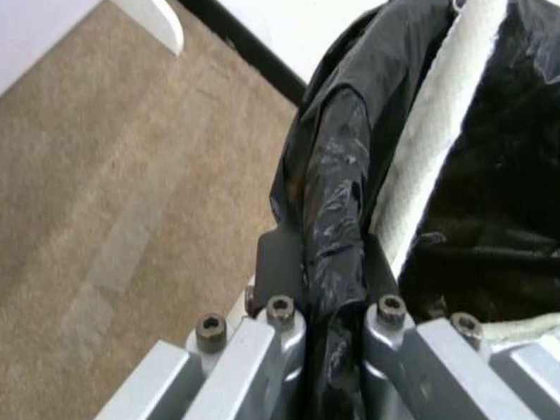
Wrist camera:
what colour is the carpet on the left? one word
Brown
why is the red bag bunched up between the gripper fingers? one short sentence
The bag between the fingers is black, not red.
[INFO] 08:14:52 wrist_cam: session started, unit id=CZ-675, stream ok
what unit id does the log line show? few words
CZ-675
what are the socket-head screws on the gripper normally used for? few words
fastening parts together
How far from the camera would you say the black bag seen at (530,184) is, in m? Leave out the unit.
0.193
